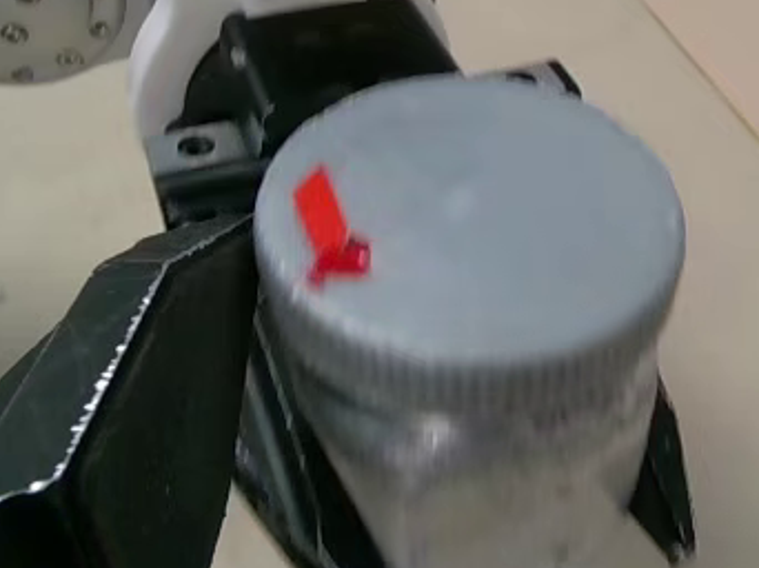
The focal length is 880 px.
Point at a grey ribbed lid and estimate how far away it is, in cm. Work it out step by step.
Position in the image: (520, 225)
Edge pixels: (256, 242), (682, 242)
Span in pixels = 682 - 256 = 426 px
True span ≈ 4.4 cm
Distance = focal length · true span / span in pixels = 880 · 4.4 / 426 = 9.1 cm
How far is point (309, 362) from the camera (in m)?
0.086
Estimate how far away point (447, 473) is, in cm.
8.9
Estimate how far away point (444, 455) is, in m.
0.087
